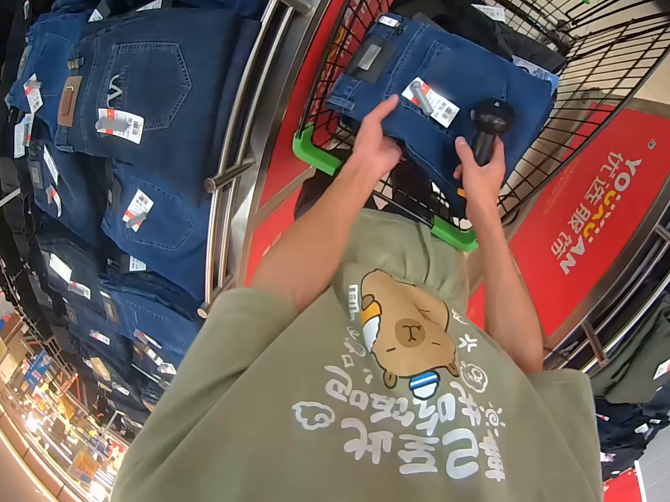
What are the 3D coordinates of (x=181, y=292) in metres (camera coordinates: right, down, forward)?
(-0.363, 0.091, 0.628)

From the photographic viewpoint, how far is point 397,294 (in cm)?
31.6

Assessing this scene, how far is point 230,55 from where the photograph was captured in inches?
12.25

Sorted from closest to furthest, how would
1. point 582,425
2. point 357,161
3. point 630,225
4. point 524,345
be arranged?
point 582,425, point 524,345, point 357,161, point 630,225

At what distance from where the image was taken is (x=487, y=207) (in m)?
0.360

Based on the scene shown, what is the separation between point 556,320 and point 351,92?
28.46 inches

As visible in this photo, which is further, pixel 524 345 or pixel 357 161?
pixel 357 161

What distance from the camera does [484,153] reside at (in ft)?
1.221

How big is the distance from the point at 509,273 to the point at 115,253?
84.3 cm

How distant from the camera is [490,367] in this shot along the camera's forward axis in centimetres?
25.2

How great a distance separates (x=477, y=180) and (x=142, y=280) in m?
0.744

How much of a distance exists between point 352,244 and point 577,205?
72.9 cm

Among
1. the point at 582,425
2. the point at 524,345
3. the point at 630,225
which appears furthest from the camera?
the point at 630,225

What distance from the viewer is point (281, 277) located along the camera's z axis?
31.2 cm

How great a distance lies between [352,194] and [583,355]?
2.032ft

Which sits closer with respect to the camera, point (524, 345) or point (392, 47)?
point (524, 345)

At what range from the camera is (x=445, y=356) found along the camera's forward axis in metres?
0.235

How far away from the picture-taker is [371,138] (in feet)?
1.291

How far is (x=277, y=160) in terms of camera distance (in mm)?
734

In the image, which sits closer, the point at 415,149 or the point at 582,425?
the point at 582,425

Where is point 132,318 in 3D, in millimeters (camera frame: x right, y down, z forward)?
(-537, 165, 637)

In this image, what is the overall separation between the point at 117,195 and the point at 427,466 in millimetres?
705

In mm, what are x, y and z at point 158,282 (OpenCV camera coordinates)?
(-430, 68, 627)
